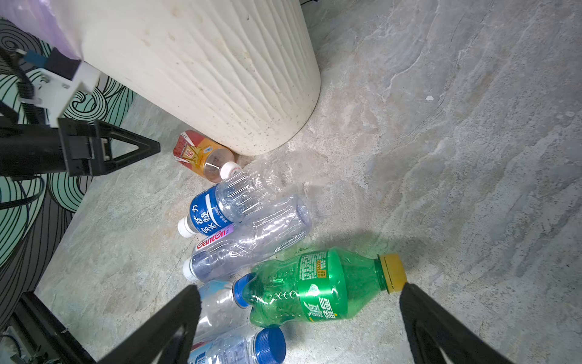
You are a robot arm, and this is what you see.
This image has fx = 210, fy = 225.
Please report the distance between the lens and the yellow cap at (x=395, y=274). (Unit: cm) Its depth is about 17.8 cm.
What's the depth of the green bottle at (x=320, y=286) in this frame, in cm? About 18.2 cm.
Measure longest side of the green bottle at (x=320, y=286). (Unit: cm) I'd guess 18.2 cm.
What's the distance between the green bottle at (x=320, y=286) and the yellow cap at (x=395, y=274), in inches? About 2.6 in.
